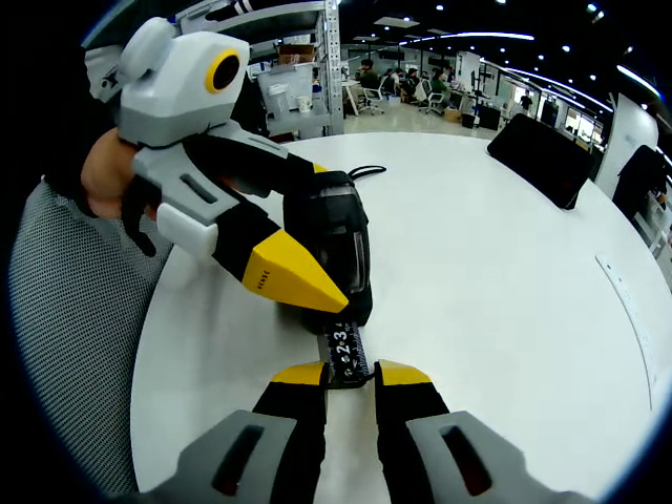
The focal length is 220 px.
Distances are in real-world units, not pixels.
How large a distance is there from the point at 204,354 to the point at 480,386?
0.644ft

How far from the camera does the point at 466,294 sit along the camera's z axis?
157 millimetres

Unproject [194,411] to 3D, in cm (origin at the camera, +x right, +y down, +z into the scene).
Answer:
(-10.4, 10.7, 10.1)

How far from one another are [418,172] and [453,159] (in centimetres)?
11.1

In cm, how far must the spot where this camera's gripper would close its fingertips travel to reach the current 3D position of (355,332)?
1.7

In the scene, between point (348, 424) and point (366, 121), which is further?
point (366, 121)

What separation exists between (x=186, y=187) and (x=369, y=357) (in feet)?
0.465

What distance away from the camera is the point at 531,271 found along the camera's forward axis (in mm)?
165

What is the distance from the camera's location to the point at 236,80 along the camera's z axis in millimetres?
96

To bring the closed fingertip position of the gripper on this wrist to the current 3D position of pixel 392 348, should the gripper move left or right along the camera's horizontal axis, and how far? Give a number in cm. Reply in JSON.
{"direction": "right", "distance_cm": 2.7}

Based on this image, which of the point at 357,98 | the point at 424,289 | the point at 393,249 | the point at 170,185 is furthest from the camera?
the point at 357,98

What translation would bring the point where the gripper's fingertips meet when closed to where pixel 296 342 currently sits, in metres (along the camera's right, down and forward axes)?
(-0.036, -0.004, 0.015)

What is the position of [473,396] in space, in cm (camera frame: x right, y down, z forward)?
(8.2, 8.8, 10.4)

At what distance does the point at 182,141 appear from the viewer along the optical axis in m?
0.093

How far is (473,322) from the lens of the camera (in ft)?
0.460

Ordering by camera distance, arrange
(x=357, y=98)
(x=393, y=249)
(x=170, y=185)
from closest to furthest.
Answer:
(x=170, y=185) < (x=393, y=249) < (x=357, y=98)

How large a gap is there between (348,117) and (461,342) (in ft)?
13.754

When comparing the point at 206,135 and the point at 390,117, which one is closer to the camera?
the point at 206,135

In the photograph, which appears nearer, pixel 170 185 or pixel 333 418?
pixel 170 185

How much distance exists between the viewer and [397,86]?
12.835 ft

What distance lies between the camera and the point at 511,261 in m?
0.175

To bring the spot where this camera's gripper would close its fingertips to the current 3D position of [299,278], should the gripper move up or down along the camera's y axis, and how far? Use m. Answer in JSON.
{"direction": "up", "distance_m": 0.053}

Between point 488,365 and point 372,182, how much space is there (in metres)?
0.246

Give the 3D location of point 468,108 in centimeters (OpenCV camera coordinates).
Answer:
(252.6, -303.3, 324.3)

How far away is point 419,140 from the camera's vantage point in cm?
40.7

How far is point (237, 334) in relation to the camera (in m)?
0.145

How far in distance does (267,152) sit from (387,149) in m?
0.289
